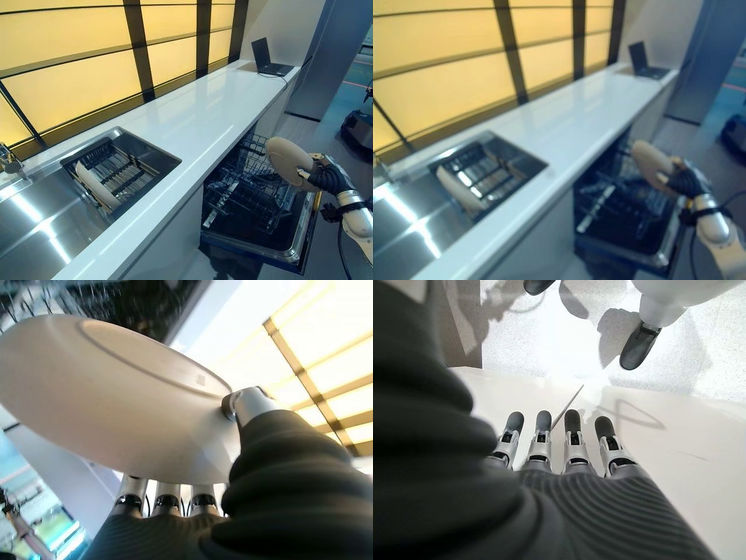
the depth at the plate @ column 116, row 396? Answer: 87 millimetres
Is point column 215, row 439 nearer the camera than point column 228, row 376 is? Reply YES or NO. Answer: YES
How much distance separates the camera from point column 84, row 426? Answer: 83 millimetres
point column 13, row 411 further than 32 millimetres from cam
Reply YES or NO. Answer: YES
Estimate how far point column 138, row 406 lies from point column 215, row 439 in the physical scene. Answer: 46 millimetres
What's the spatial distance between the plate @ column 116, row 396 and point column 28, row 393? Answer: 40 millimetres
